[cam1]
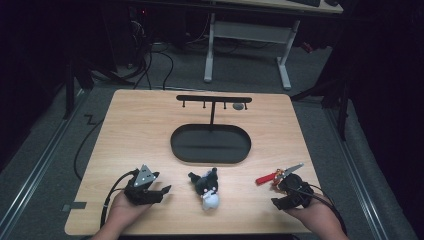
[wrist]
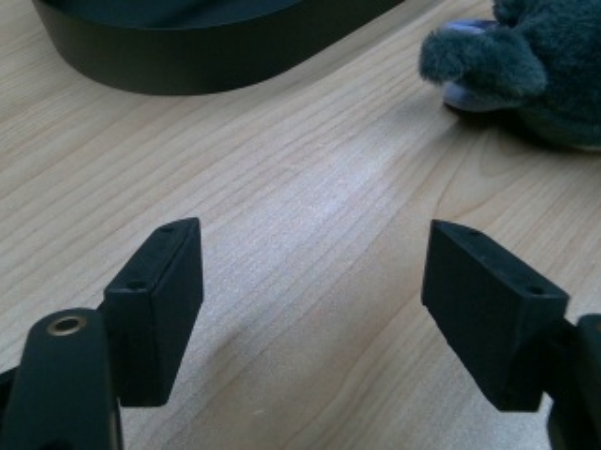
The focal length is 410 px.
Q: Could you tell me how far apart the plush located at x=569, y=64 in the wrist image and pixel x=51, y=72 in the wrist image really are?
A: roughly 20 cm
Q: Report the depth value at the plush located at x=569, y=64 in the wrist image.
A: roughly 13 cm
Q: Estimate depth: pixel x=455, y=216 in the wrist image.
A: roughly 14 cm
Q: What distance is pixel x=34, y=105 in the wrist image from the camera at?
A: roughly 17 cm
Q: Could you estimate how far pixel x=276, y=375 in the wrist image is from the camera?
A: roughly 11 cm
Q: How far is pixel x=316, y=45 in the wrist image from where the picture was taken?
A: roughly 19 cm
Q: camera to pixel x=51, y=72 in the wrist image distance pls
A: roughly 18 cm
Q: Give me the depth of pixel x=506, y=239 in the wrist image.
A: roughly 14 cm
